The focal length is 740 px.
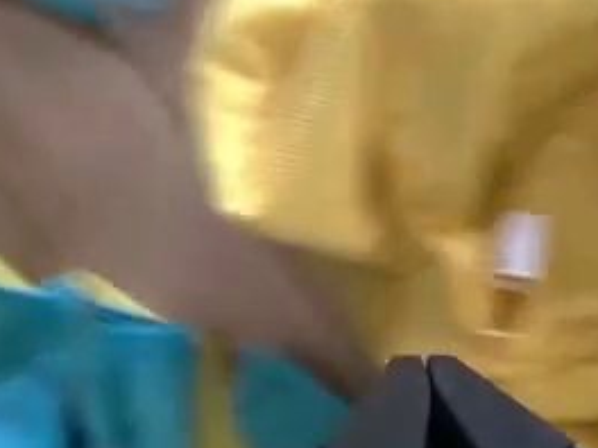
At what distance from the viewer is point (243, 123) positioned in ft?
0.73

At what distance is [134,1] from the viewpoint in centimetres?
31.4

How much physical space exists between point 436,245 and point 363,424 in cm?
12.8

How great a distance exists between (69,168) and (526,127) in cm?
20.5

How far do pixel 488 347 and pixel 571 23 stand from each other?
0.09 m

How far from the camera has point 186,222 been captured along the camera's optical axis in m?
0.32

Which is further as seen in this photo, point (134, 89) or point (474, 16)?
point (134, 89)

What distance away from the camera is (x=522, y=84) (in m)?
0.20

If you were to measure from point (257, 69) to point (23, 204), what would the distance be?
148mm

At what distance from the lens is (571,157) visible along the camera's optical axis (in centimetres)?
19.9

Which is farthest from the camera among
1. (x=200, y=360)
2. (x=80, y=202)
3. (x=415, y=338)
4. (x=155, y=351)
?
(x=80, y=202)

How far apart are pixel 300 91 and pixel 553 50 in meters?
0.07

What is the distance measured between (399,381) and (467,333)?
109 mm

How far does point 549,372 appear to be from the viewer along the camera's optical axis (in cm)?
20.1

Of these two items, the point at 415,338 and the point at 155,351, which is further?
the point at 155,351

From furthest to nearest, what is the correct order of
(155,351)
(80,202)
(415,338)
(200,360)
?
1. (80,202)
2. (200,360)
3. (155,351)
4. (415,338)

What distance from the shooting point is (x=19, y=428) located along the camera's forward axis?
268 millimetres

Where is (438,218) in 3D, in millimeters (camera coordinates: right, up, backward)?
(40, 2, -206)

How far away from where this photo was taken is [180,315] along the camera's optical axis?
31.0cm

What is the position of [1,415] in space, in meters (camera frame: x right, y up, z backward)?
(-0.107, -0.069, -0.272)

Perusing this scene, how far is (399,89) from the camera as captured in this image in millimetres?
201

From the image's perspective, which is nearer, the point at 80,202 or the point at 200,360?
the point at 200,360

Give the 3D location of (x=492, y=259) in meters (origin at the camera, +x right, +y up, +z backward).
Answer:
(0.054, -0.010, -0.200)
